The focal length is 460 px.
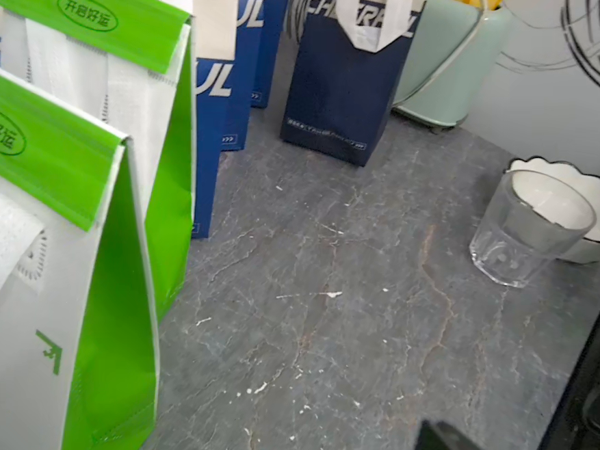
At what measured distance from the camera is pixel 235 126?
0.564 meters

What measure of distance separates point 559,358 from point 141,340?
1.332ft

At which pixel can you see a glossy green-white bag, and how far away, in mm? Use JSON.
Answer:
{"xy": [44, 336], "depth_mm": 172}

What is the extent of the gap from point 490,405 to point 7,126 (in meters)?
0.427

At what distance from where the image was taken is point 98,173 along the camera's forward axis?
14.1 centimetres

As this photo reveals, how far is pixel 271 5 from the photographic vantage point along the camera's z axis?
570 mm

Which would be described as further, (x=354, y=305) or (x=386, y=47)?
(x=386, y=47)

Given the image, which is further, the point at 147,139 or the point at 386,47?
the point at 386,47

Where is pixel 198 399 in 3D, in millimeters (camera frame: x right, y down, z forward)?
(-84, 129, 367)

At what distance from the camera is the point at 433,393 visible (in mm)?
434

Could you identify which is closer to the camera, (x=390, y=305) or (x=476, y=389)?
(x=476, y=389)

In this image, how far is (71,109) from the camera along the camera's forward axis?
0.468 feet

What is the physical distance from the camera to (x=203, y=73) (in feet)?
1.162

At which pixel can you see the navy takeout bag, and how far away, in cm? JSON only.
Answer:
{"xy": [345, 88], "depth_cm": 56.0}

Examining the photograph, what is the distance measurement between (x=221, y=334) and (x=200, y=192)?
0.407ft

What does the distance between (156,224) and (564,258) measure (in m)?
0.469

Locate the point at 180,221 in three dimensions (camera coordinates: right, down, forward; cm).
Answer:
(-9.5, -0.2, 35.0)

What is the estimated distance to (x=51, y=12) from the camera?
0.718ft

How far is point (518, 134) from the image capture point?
2.568 feet
